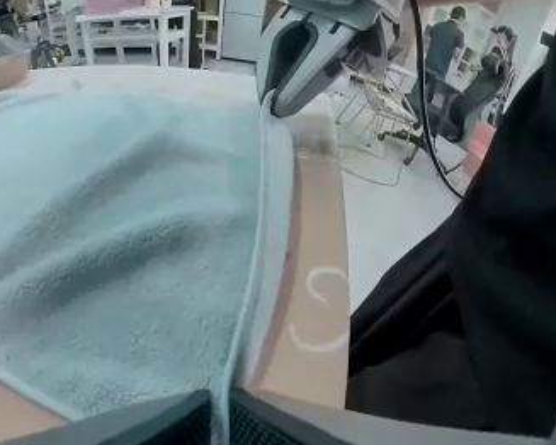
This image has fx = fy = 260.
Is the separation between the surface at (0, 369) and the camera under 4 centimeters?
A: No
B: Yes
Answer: A
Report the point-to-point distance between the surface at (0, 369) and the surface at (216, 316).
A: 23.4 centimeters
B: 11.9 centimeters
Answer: B
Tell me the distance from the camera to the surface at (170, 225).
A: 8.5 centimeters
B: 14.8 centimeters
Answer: B
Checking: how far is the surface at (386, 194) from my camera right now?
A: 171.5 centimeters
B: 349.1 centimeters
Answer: A
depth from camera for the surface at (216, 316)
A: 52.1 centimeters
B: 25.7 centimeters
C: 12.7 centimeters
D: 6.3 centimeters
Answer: C
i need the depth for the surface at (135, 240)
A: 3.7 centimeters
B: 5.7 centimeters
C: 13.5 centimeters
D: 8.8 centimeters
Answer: C
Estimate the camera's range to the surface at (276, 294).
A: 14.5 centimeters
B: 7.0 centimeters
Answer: A
